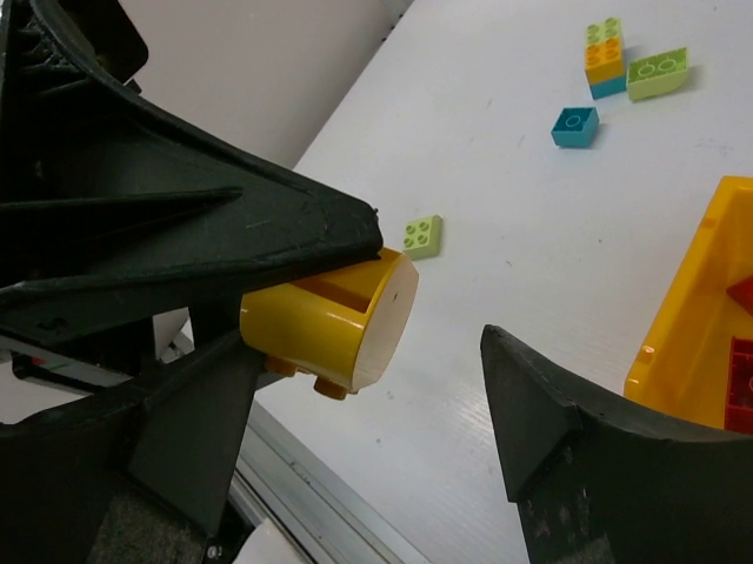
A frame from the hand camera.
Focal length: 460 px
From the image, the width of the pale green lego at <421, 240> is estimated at 3.6 cm.
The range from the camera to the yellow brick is 42.5 cm.
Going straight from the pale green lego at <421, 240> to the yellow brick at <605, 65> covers 23.6 cm.
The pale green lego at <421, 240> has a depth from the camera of 46.5 cm.
